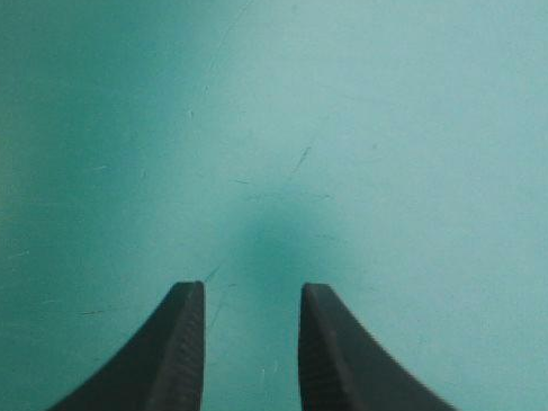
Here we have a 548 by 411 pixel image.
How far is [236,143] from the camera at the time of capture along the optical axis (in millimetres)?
303

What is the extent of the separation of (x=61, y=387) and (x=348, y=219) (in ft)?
0.589

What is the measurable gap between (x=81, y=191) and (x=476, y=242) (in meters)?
0.215

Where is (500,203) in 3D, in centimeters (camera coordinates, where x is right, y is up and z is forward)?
(11.9, 0.2, 30.3)

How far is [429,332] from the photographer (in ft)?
0.994

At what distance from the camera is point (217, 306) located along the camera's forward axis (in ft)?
0.993

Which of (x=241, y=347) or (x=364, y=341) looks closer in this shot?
(x=364, y=341)

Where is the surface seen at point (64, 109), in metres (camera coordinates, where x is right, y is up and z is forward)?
(-0.117, 0.053, 0.303)

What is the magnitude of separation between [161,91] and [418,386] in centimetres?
25.1

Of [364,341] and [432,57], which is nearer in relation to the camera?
[364,341]

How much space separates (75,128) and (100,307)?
9.9cm

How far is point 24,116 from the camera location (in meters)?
0.303

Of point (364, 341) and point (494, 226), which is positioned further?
point (494, 226)

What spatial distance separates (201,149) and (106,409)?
0.238 metres

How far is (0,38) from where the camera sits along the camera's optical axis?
30.3 centimetres

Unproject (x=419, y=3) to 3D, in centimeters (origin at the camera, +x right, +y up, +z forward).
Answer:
(7.8, 10.9, 30.0)

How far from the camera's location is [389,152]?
11.92 inches

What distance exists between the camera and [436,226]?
303mm

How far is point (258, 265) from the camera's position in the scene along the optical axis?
11.93 inches

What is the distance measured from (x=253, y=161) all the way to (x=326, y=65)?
66mm

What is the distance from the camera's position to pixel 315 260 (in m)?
0.303
